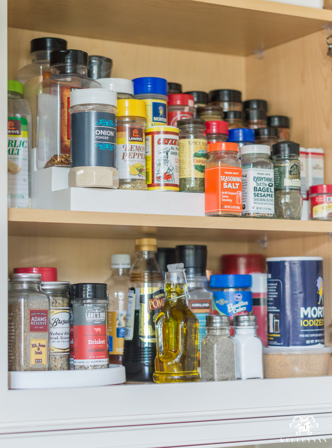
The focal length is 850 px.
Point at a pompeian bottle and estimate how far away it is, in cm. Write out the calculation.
Pixel: (142, 311)
Opposite edges: (138, 381), (148, 238)
Apparent span = √((148 − 138)² + (381 − 238)²) = 143 px
Real span ≈ 21.8 cm
Depth = focal length × real span / apparent span = 850 × 21.8 / 143 = 129.6 cm
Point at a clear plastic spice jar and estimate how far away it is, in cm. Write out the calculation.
Pixel: (27, 324)
Opposite edges: (26, 273), (29, 369)
Apparent span = √((29 − 26)² + (369 − 273)²) = 96 px
Real span ≈ 12.9 cm
Depth = focal length × real span / apparent span = 850 × 12.9 / 96 = 114.2 cm
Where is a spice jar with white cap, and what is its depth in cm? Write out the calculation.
Pixel: (93, 139)
Opposite edges: (93, 88), (93, 186)
Apparent span = 186 − 88 = 98 px
Real span ≈ 13.5 cm
Depth = focal length × real span / apparent span = 850 × 13.5 / 98 = 117.1 cm
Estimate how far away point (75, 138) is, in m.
1.174
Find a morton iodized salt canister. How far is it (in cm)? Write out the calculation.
Pixel: (295, 301)
Opposite edges: (294, 256), (296, 347)
Apparent span = √((296 − 294)² + (347 − 256)²) = 91 px
Real span ≈ 13.8 cm
Depth = focal length × real span / apparent span = 850 × 13.8 / 91 = 128.9 cm
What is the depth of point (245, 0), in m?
1.272
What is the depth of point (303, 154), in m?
1.371
